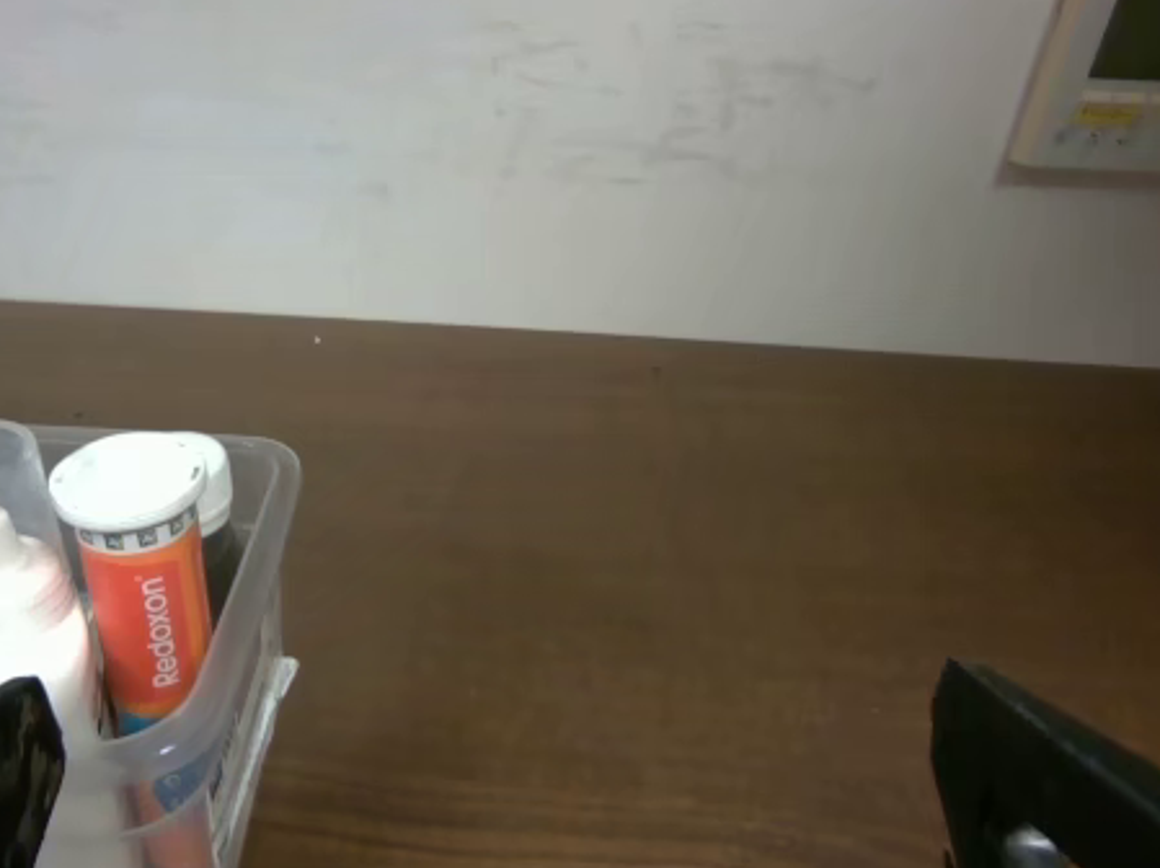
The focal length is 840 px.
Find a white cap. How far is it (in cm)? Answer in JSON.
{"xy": [127, 481], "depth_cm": 19.1}
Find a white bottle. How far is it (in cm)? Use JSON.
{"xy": [14, 626], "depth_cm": 18.6}
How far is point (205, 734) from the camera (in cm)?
18.3
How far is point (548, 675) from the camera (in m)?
0.329
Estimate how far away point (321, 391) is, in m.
0.534
